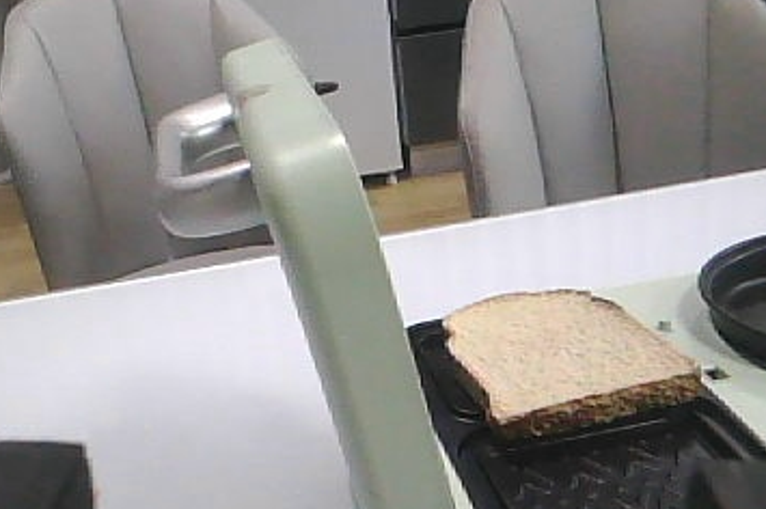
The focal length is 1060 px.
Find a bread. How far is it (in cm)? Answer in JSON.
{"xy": [555, 363], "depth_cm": 53.7}
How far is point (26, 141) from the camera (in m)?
1.534
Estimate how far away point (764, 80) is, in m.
1.368
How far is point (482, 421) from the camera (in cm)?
51.7
